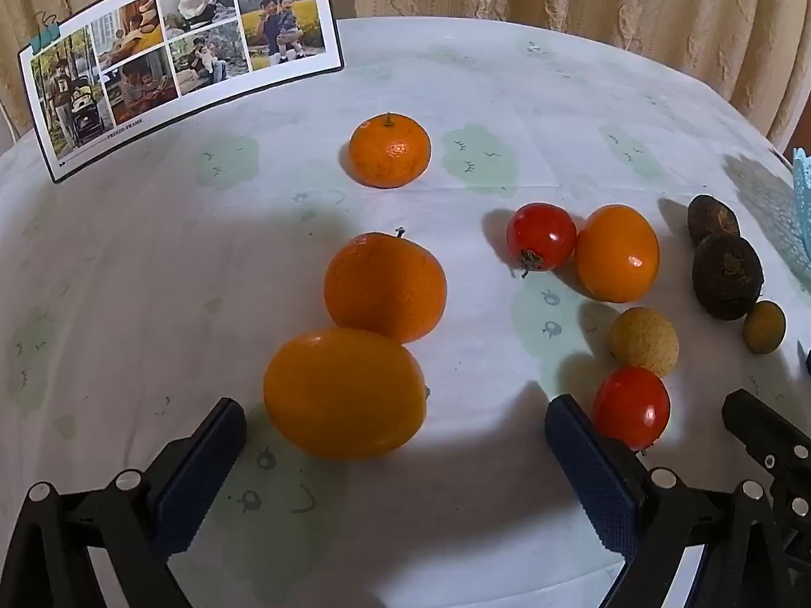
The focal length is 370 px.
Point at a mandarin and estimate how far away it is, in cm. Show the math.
Position in the image: (386, 285)
Endpoints: (329, 267), (446, 298)
Size in pixels = sqrt((446 - 329)^2 + (298 - 267)^2) = 121 px
Real size ≈ 3.8 cm
Depth = focal length * real size / size in pixels = 370 * 3.8 / 121 = 11.6 cm
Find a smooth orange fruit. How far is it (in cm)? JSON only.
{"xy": [617, 247], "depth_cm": 11.9}
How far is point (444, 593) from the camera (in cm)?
8.0
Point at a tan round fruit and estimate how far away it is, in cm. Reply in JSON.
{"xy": [644, 336], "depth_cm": 10.6}
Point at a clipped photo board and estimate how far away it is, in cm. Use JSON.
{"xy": [239, 21], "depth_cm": 22.8}
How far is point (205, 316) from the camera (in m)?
0.137
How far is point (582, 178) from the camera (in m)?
0.188
